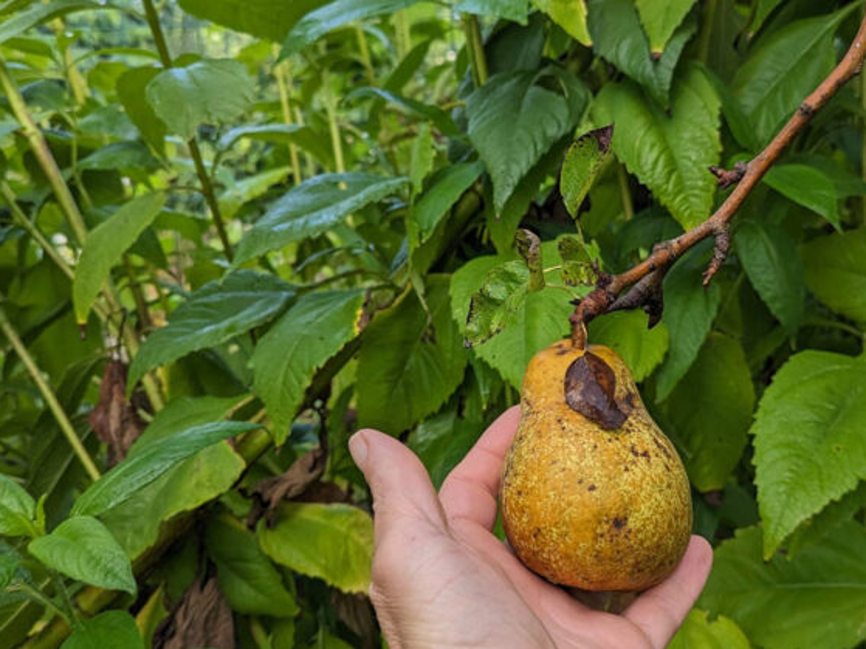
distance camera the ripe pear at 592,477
51.7 cm
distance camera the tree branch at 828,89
46.6 cm
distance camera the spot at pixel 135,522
66.4 cm
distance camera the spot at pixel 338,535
68.6 cm
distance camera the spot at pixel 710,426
67.6 cm
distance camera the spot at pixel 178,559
72.8 cm
